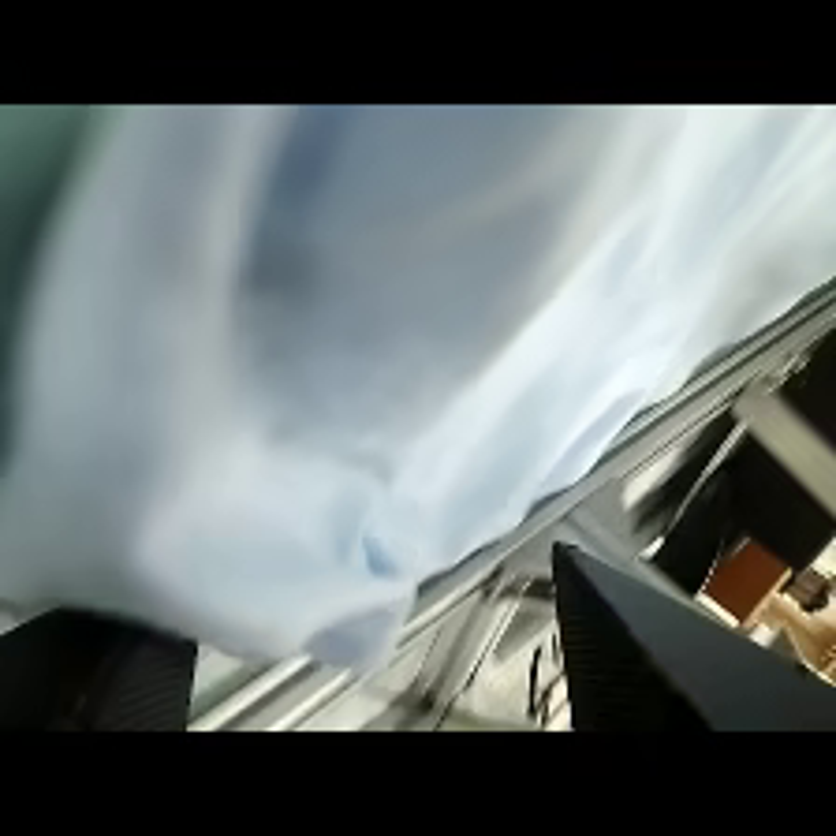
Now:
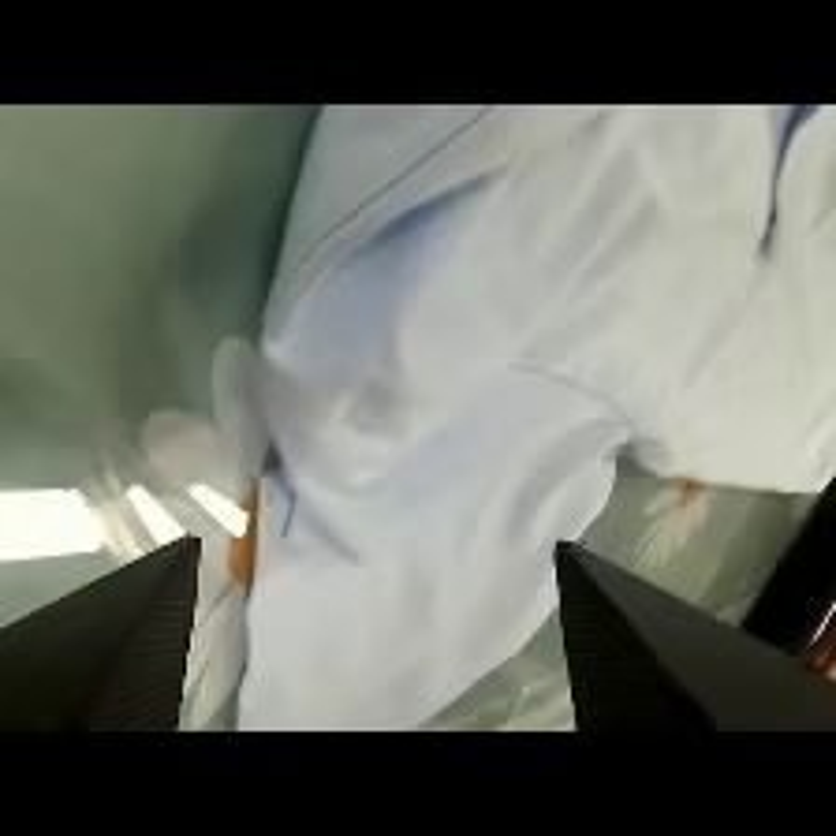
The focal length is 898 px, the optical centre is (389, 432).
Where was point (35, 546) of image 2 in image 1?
out of view
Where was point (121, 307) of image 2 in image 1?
out of view
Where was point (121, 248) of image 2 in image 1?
out of view
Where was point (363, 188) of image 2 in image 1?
out of view
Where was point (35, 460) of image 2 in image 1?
out of view
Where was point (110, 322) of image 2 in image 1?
out of view
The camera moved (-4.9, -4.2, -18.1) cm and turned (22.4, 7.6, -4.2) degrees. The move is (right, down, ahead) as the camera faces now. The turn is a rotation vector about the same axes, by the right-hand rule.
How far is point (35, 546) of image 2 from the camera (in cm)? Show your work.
Match in image 1: out of view, so can't triangulate
Depth ≈ 18.4 cm
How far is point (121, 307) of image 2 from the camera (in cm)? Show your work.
Match in image 1: out of view, so can't triangulate
Depth ≈ 17.1 cm
